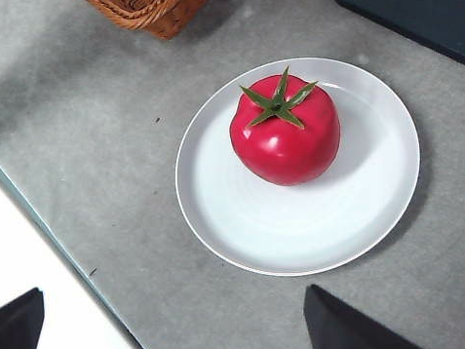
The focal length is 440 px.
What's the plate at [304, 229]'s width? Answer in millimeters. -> 184 mm.
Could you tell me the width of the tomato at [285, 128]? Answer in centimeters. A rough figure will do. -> 7 cm.
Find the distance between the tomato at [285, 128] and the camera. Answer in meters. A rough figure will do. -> 0.30 m.
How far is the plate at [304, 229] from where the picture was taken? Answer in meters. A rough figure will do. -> 0.34 m.
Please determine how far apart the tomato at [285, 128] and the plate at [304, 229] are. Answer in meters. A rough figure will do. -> 0.08 m.
